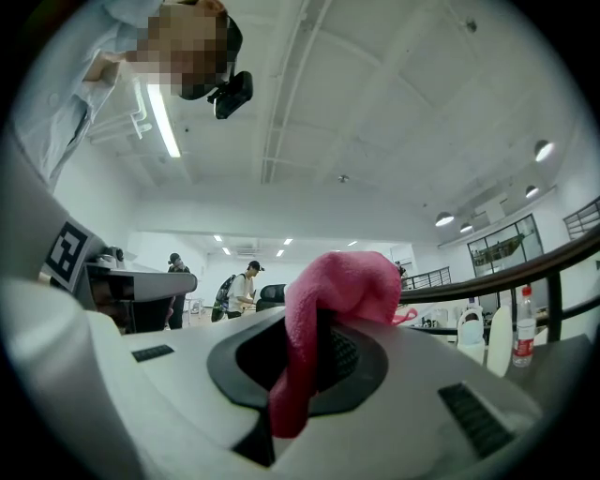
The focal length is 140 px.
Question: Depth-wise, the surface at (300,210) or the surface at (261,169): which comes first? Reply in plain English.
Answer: The surface at (261,169) is closer to the camera.

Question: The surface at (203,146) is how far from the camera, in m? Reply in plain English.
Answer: Close to 2.01 metres.

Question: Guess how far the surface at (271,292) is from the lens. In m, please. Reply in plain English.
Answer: Roughly 1.37 metres from the viewpoint.

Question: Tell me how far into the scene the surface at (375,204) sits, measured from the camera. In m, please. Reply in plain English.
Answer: Estimated at 3.79 metres.

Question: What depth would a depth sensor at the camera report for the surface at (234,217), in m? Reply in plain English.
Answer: That's 2.63 metres.

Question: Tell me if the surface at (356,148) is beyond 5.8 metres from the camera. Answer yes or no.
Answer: No

